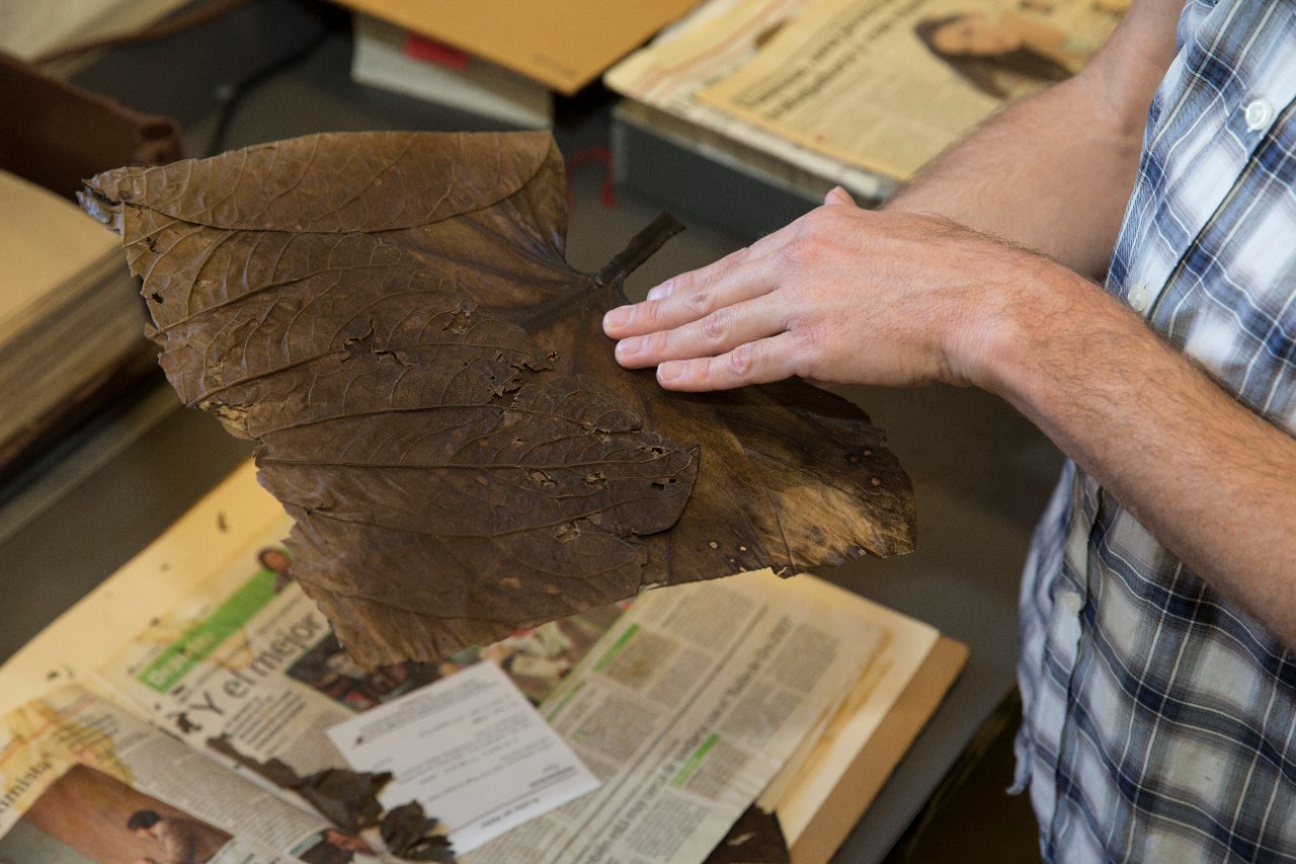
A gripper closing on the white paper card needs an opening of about 9 centimeters.
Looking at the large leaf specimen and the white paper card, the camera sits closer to the large leaf specimen.
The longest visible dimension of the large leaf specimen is 34 centimeters.
